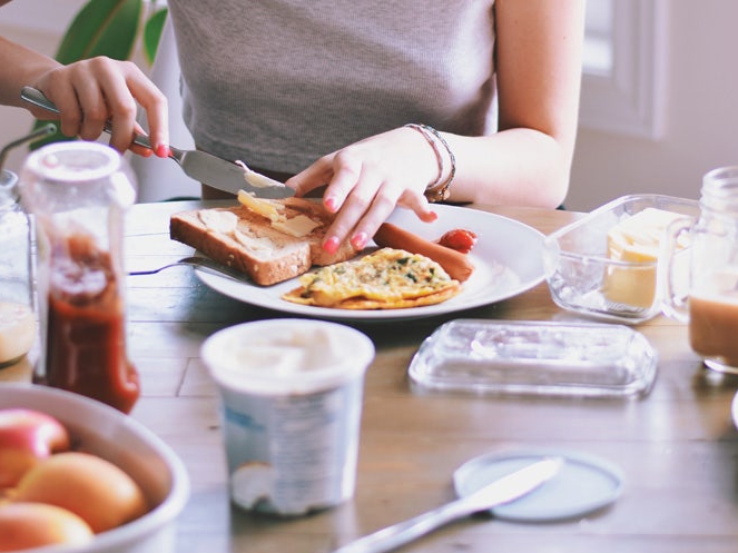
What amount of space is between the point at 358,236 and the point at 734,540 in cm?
64

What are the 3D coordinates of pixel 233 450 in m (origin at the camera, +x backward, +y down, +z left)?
(-0.88, 0.12, 0.10)

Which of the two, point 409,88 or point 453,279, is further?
point 409,88

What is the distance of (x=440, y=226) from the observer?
1.52m

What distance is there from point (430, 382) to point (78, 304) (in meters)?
0.32

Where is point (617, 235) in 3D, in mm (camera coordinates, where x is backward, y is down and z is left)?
(-1270, -43, -260)

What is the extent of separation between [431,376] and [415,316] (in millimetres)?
130

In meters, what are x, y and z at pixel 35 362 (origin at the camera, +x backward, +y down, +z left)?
(-1.15, 0.08, 0.30)

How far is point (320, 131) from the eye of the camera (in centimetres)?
185

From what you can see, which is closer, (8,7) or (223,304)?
(223,304)

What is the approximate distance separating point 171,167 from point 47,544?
1.60 meters

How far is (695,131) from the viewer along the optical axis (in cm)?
247

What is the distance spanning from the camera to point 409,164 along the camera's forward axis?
4.82 feet

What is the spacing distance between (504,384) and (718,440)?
20 centimetres

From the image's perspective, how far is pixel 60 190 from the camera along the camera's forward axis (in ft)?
3.09

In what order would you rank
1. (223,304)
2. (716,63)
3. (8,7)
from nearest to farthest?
(223,304) < (716,63) < (8,7)

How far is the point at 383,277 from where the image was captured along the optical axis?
1301 mm

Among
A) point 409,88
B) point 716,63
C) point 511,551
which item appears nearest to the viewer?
point 511,551

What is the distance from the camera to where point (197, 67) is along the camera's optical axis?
1.90 metres

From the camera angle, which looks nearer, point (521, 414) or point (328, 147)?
point (521, 414)

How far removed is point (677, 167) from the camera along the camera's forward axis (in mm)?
2520

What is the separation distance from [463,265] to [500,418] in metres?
0.35

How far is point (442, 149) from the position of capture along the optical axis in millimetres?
1566
